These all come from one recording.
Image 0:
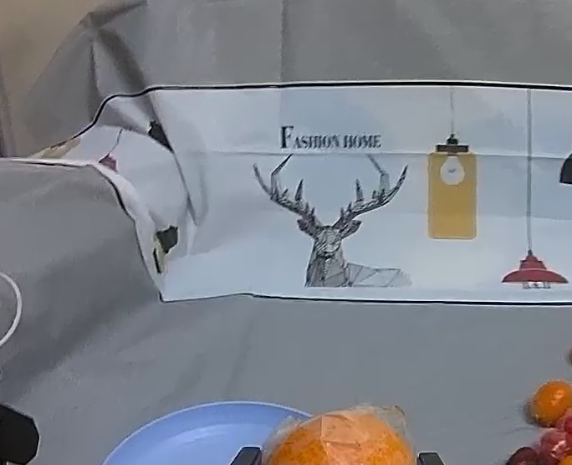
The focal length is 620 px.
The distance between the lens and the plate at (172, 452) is 468mm.
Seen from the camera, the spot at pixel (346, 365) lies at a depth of 586mm.
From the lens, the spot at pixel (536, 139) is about 737mm away.
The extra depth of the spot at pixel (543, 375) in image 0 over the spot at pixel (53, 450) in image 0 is 73mm.
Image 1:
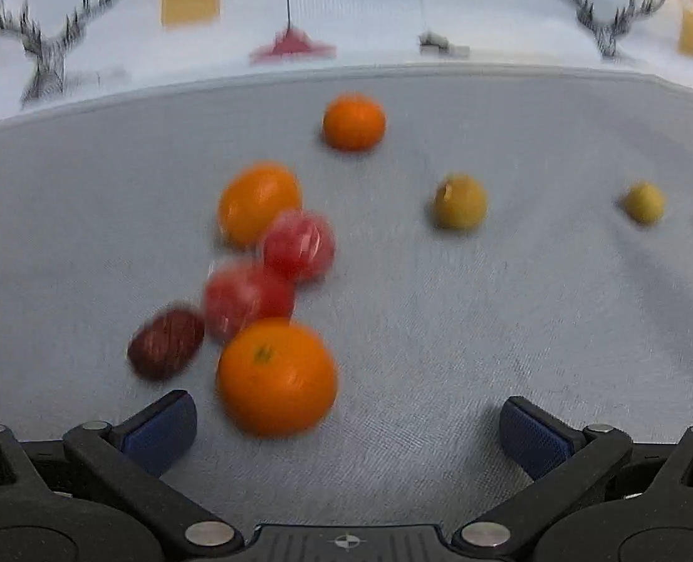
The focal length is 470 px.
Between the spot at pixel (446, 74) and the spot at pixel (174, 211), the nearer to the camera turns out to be the spot at pixel (174, 211).
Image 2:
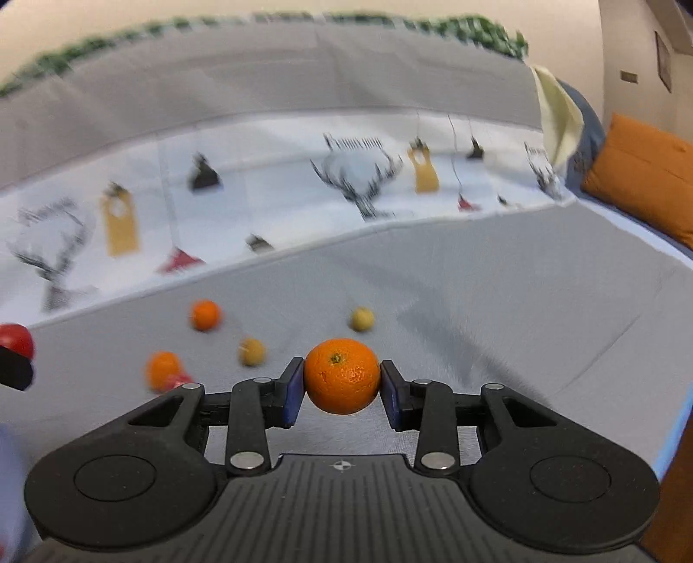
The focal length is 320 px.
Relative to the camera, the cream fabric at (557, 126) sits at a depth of 801mm.
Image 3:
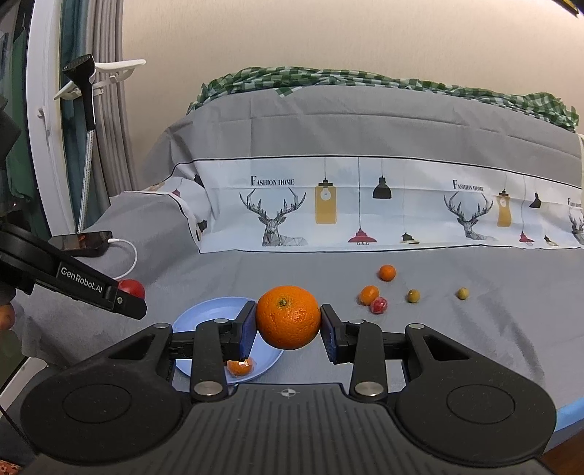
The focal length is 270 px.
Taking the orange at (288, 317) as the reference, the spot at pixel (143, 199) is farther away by 491mm.
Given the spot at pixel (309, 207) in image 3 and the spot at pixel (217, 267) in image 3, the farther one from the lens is the spot at pixel (309, 207) in image 3.
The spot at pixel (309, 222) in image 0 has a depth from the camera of 799mm.
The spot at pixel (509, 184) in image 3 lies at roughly 674mm from the camera.
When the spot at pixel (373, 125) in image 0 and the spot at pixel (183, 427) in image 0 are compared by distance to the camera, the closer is the spot at pixel (183, 427) in image 0.
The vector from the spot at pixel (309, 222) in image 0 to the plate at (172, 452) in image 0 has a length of 398mm.
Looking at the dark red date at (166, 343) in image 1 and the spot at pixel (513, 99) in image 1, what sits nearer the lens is the dark red date at (166, 343) in image 1.
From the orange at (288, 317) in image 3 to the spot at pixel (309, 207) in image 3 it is 687mm.
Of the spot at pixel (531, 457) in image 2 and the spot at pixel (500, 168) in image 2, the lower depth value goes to the spot at pixel (531, 457) in image 2.
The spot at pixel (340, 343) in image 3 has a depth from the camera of 93mm.
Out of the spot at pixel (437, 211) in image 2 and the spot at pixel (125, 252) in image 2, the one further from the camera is the spot at pixel (437, 211) in image 2.
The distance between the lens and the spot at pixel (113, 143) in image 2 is 418mm.
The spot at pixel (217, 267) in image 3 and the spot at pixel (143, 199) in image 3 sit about 256mm from each other.
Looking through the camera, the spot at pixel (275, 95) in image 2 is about 508mm away.
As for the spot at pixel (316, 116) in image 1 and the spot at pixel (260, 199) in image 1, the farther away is the spot at pixel (316, 116) in image 1.
